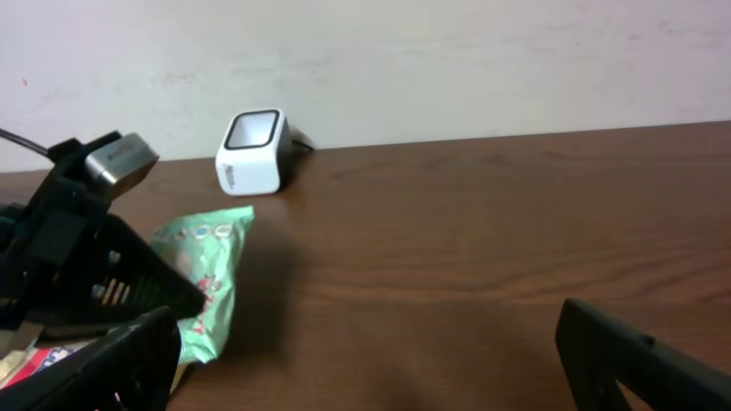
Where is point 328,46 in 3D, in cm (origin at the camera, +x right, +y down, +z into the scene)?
(-4.8, -22.6, 52.9)

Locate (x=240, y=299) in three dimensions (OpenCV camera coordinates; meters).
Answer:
(-0.112, 0.088, 0.341)

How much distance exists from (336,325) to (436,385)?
0.299ft

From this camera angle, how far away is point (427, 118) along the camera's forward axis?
569 millimetres

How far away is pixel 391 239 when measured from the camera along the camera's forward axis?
1.268 ft

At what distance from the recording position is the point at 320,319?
30.7 cm

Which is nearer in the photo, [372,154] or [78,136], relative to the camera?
[372,154]

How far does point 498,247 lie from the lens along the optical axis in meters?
0.352

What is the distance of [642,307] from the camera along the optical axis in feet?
0.885

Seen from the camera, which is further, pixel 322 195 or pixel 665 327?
pixel 322 195

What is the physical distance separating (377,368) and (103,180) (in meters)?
0.215

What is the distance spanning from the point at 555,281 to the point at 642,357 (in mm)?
266

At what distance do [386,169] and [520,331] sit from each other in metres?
0.304

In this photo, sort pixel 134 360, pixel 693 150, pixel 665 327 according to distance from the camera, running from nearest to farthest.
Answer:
1. pixel 134 360
2. pixel 665 327
3. pixel 693 150

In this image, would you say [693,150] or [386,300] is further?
[693,150]

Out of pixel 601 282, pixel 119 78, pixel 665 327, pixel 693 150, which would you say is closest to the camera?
pixel 665 327

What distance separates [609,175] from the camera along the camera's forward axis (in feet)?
1.420

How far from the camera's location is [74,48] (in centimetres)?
57.2

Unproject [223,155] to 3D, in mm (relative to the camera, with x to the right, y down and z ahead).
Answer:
(-183, -64, 488)

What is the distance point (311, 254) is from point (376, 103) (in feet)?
0.932

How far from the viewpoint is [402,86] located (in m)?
0.548

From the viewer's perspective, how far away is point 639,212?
366 mm

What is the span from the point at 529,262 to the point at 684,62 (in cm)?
40.7
